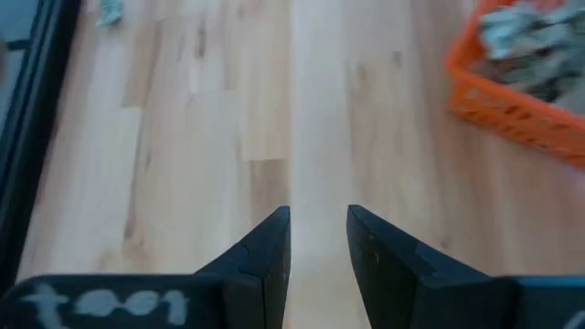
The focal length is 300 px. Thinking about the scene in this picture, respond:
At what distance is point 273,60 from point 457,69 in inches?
5.53

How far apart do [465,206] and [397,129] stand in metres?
0.065

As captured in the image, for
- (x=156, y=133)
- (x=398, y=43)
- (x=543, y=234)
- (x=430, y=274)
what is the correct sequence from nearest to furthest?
1. (x=430, y=274)
2. (x=543, y=234)
3. (x=398, y=43)
4. (x=156, y=133)

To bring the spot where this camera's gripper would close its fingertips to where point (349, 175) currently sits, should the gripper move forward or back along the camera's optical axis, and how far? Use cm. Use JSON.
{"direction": "forward", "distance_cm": 9.2}

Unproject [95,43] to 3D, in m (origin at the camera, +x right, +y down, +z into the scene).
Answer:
(-0.197, -0.123, 0.290)

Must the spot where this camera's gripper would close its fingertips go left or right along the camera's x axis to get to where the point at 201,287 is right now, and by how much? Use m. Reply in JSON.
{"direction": "left", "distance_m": 0.021}

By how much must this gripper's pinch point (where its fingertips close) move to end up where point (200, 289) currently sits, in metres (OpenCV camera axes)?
(-0.021, -0.005, -0.075)

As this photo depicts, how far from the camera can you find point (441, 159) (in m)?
0.191

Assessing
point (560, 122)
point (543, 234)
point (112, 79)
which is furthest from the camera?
point (112, 79)

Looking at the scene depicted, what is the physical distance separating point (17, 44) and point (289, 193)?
1.022 feet

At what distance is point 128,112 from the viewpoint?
0.257 metres

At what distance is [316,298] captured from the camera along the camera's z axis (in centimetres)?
18.5

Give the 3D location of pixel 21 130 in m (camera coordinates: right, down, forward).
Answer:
(-0.239, -0.033, 0.256)

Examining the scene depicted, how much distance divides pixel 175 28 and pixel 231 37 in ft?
0.198

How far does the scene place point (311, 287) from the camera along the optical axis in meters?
0.187

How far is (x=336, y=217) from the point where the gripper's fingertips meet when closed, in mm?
89

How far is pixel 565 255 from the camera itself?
0.163m

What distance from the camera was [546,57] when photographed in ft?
0.499

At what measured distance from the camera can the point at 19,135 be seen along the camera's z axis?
0.835ft

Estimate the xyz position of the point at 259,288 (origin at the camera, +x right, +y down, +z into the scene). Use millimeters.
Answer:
(-6, 22, 53)

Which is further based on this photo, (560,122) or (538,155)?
(538,155)

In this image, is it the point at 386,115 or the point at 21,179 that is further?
the point at 21,179

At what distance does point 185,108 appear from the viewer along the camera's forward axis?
9.65 inches

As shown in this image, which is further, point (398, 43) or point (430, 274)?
point (398, 43)

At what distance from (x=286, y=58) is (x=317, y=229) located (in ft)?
0.448

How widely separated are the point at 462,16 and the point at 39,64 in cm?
36.7

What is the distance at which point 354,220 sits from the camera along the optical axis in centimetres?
9.4
